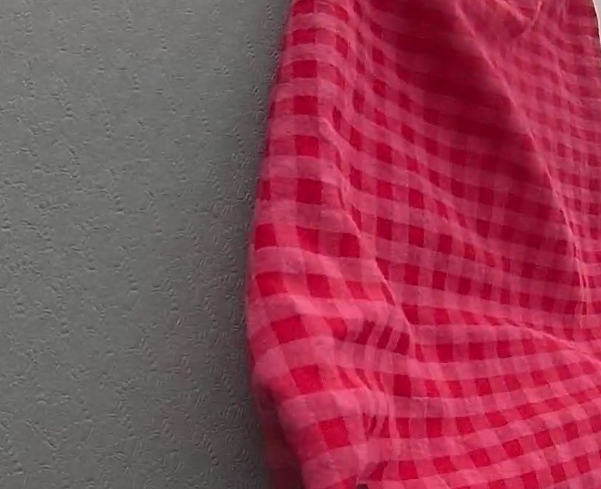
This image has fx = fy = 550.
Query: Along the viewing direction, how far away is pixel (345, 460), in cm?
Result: 12.3 centimeters
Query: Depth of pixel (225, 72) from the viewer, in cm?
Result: 19.3 centimeters
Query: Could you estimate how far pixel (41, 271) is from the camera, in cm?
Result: 14.6 centimeters
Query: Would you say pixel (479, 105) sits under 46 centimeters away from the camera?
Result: yep
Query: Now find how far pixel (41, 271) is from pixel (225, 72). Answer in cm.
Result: 9.5 centimeters
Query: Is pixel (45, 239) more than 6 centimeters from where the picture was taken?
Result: yep
